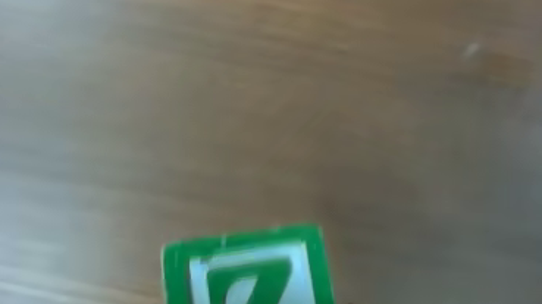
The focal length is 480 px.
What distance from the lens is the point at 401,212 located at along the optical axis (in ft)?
0.694

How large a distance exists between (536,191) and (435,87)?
6.7 cm

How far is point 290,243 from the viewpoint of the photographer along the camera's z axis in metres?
0.093

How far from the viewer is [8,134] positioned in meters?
0.197

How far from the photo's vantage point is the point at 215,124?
7.84 inches

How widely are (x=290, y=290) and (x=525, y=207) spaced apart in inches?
6.44

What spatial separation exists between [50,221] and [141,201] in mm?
42

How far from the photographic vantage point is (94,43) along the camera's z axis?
0.190m

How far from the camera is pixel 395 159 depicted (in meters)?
0.206

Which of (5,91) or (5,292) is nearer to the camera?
(5,91)

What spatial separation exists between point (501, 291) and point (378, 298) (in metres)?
0.058

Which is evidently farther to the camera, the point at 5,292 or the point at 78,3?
the point at 5,292

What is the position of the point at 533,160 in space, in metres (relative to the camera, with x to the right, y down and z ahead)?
(0.113, 0.004, 0.208)

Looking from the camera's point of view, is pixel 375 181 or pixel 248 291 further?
pixel 375 181

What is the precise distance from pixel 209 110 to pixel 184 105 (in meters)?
0.011

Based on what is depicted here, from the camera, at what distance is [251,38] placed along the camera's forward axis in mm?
192

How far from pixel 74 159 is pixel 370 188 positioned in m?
0.128

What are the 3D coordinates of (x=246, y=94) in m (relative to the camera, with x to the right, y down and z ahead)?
(-0.010, -0.023, 0.197)

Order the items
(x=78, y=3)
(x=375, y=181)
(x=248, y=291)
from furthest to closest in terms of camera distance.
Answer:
(x=375, y=181) → (x=78, y=3) → (x=248, y=291)

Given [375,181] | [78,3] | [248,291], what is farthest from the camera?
[375,181]

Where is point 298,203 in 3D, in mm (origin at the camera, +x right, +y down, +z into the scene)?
(12, 23, 209)

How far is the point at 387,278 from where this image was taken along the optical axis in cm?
21.9

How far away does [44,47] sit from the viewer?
189 mm
